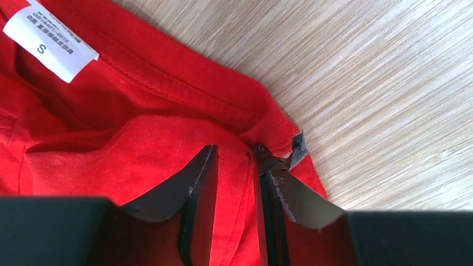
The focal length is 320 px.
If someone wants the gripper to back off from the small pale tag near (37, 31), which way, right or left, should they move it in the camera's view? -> Right.
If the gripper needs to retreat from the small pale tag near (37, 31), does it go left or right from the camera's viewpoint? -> Right.
